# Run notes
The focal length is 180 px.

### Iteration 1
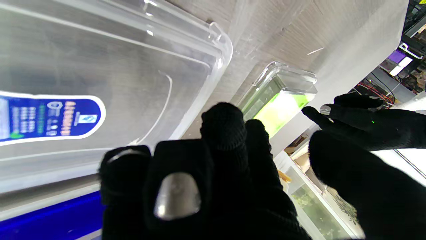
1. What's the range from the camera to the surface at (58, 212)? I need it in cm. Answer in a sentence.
I'd estimate 14.4 cm.
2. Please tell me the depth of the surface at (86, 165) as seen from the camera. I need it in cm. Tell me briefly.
14.1 cm.
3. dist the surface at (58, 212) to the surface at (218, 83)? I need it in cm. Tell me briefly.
About 17.1 cm, straight-line.

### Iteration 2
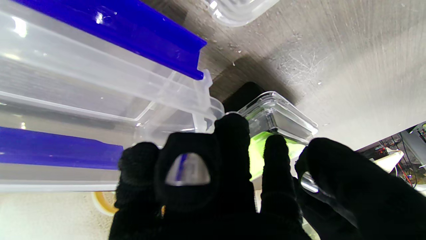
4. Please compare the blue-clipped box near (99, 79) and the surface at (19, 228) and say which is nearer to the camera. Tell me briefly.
Should be the blue-clipped box near (99, 79).
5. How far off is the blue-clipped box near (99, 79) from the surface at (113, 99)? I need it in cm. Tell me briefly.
About 10.6 cm.
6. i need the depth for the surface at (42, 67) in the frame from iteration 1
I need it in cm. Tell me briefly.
7.8 cm from the camera.
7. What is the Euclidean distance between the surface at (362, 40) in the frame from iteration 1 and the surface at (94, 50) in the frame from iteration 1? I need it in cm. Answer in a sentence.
The distance is about 38.7 cm.

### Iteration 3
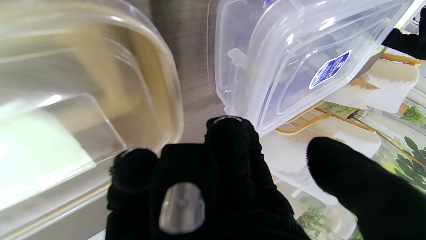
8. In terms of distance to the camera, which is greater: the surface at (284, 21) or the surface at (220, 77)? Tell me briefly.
the surface at (220, 77)
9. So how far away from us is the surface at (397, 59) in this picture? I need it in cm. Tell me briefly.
73.7 cm from the camera.
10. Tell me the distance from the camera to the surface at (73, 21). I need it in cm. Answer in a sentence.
Its depth is about 5.4 cm.
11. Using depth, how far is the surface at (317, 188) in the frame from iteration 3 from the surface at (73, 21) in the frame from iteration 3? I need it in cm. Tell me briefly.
Straight line: 45.7 cm.
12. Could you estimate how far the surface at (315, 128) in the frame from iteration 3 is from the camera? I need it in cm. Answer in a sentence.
I'd say 51.2 cm.

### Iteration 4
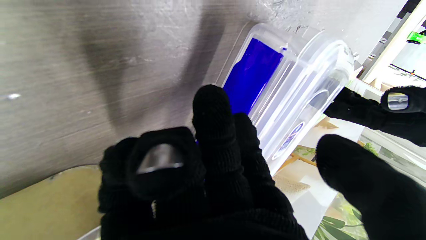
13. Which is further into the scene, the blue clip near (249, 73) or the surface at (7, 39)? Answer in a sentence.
The blue clip near (249, 73) is deeper.
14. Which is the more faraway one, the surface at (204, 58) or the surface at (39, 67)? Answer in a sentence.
The surface at (204, 58) is more distant.

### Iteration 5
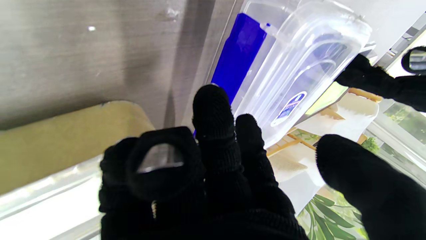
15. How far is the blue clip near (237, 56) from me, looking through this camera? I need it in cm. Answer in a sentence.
The camera is 16.9 cm from the blue clip near (237, 56).

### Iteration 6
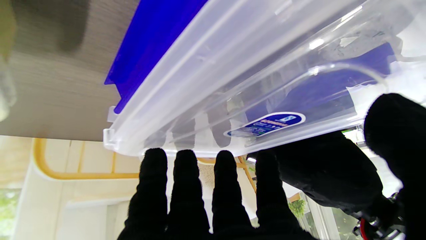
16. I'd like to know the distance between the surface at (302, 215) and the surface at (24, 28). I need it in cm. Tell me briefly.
About 89.8 cm.
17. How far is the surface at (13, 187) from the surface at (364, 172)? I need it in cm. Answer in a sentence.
I'd say 45.1 cm.
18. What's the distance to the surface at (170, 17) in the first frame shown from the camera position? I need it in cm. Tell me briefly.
Approximately 9.7 cm.
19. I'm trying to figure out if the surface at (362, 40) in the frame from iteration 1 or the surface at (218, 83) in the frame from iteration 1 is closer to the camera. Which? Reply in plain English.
Looks like the surface at (218, 83) in the frame from iteration 1.
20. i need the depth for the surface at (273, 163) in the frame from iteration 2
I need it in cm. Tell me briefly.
Roughly 10.6 cm.
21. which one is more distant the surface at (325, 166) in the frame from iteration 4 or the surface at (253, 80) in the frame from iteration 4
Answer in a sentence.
That's the surface at (253, 80) in the frame from iteration 4.
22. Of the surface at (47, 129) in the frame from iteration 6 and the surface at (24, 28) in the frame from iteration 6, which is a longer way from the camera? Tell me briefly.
Farther: the surface at (47, 129) in the frame from iteration 6
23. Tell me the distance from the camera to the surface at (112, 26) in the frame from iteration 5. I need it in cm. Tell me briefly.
Estimated at 11.7 cm.
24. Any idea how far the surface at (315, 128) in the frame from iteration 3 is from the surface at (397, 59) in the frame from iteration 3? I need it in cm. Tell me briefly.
About 58.9 cm, straight-line.
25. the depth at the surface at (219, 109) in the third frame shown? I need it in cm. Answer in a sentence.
Its depth is about 25.8 cm.
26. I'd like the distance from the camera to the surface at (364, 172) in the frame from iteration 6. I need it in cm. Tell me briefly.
About 17.3 cm.
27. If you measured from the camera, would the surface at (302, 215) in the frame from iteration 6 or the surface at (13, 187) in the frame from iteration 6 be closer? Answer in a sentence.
The surface at (13, 187) in the frame from iteration 6 is closer.
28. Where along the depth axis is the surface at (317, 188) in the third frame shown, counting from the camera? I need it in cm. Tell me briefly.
Depth: 38.6 cm.
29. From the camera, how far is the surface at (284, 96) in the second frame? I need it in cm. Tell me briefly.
About 22.6 cm.
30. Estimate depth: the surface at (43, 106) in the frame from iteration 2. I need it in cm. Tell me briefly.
About 15.2 cm from the camera.
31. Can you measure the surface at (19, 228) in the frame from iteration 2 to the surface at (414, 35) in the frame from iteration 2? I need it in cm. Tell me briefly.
approx 56.8 cm
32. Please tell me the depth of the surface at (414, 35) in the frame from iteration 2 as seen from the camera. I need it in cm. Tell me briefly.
Around 18.9 cm.
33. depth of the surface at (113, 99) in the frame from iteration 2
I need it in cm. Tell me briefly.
About 16.2 cm from the camera.
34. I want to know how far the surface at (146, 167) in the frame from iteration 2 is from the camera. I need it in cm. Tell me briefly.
Estimated at 7.3 cm.
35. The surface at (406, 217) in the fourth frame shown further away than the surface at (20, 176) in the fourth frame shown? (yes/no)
no
